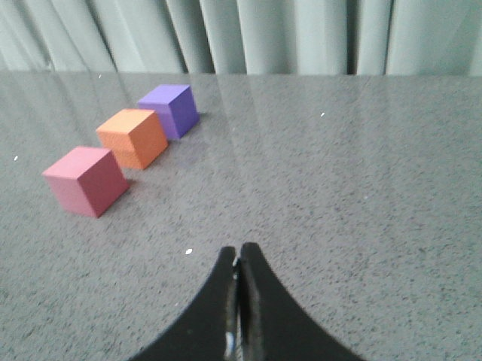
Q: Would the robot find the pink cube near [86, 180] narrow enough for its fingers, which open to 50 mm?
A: No.
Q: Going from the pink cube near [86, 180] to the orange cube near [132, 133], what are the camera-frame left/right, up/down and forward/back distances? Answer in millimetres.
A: right 35; up 60; forward 63
